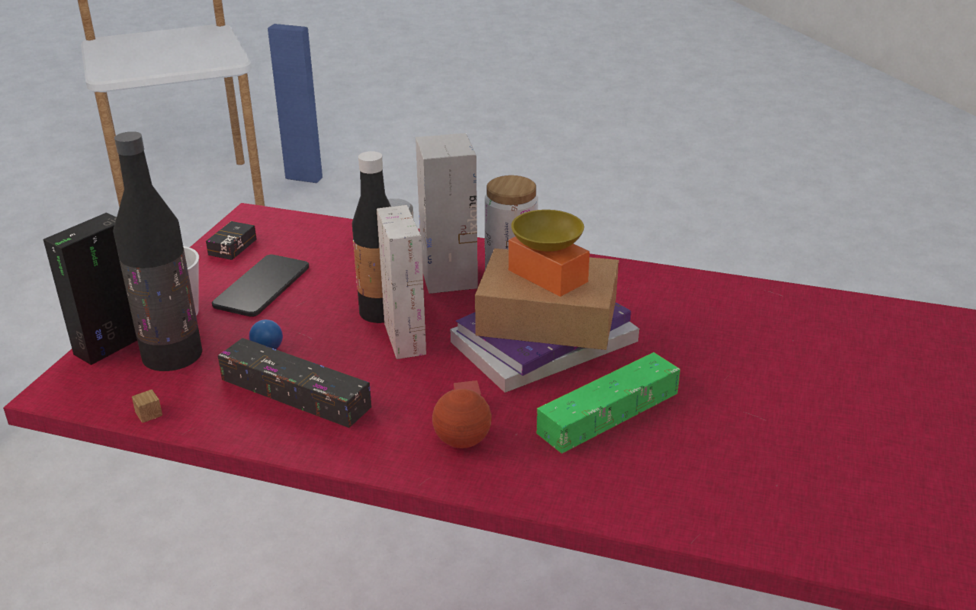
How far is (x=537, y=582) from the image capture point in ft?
6.03

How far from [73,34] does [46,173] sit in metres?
1.54

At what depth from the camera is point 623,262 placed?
152.5 centimetres

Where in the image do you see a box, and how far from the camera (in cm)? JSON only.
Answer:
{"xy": [231, 240], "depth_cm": 153.5}

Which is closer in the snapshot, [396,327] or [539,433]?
[539,433]

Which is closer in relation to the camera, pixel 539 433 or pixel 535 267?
pixel 539 433

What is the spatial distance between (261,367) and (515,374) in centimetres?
30.6

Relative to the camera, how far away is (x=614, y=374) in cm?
122.0

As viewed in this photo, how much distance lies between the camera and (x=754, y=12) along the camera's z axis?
4.83 metres

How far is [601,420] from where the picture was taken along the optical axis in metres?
1.18

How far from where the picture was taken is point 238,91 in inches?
156.01

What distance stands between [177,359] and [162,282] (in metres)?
0.11

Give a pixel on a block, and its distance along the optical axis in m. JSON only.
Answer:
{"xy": [147, 406], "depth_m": 1.200}

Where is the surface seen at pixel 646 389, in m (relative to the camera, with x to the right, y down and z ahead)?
(0.187, 0.099, 1.205)

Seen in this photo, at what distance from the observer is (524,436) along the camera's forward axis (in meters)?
1.18

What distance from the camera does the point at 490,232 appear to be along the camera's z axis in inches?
56.51

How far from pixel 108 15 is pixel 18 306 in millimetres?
2654

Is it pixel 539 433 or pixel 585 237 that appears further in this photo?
pixel 585 237

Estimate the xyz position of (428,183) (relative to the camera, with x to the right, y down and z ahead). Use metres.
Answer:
(-0.079, -0.161, 1.362)
